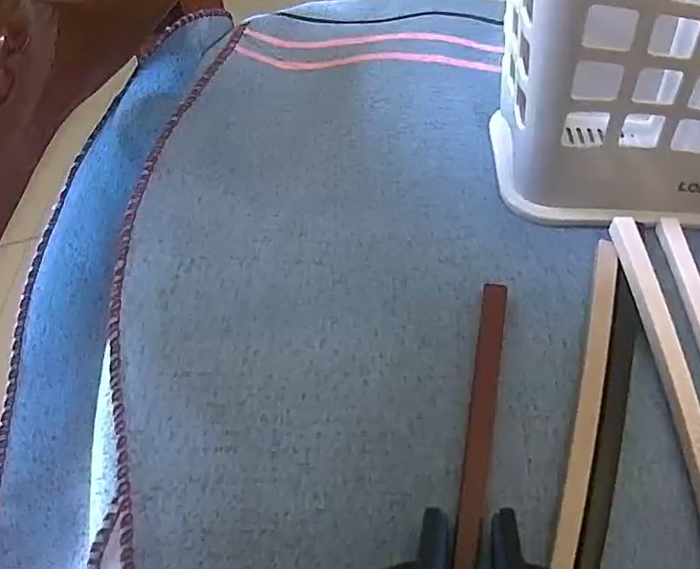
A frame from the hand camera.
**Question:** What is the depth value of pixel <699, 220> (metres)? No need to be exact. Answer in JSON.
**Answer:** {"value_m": 0.16}

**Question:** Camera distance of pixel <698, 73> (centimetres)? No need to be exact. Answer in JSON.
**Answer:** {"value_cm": 12}

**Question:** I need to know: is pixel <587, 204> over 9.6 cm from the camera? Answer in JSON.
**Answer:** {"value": true}

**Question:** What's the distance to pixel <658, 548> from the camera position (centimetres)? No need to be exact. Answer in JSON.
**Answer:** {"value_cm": 11}

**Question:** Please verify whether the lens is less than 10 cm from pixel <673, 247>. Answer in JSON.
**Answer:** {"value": false}

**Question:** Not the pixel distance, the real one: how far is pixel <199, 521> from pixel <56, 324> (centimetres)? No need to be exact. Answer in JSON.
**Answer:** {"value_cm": 7}

